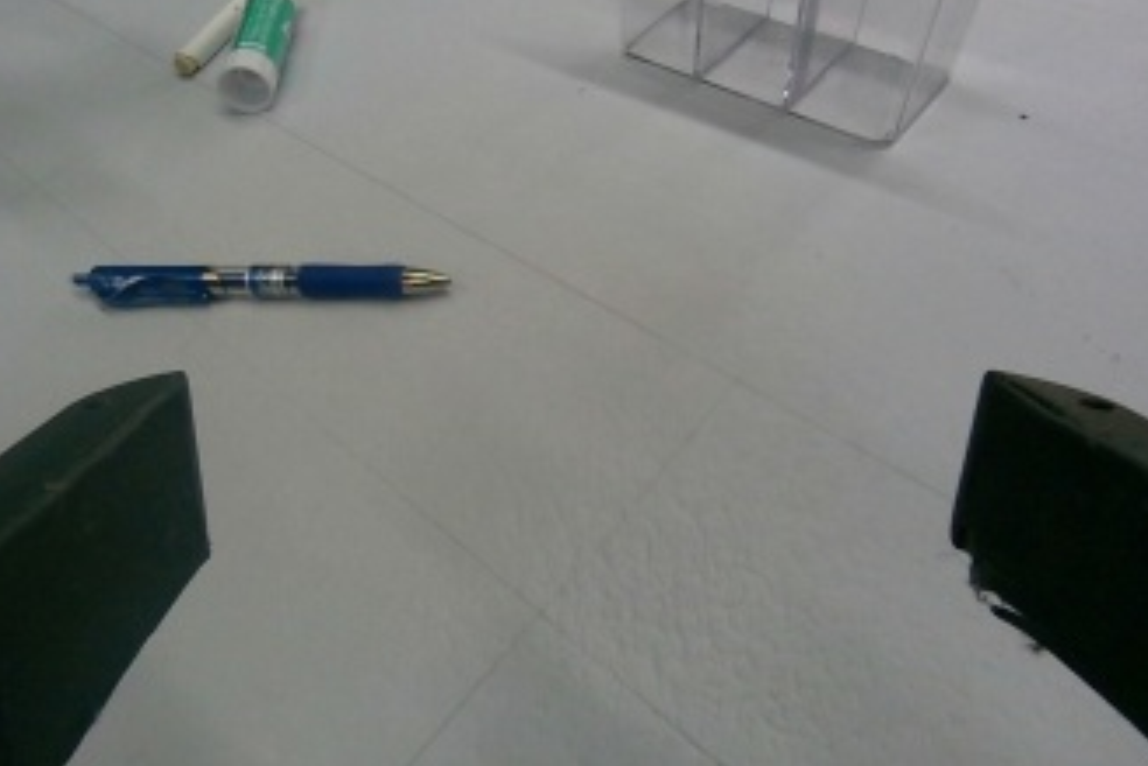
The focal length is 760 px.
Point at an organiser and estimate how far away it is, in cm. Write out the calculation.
Location: (813, 22)
Opposite edges: (624, 38), (960, 38)
Span in pixels = 960 - 624 = 336 px
Actual span ≈ 13.0 cm
Depth = focal length × actual span / span in pixels = 760 × 13.0 / 336 = 29.4 cm
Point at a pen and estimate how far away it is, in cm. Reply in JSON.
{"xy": [124, 285], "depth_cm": 28.3}
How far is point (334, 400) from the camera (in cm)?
24.8
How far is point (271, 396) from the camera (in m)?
0.253
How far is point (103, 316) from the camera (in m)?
0.286
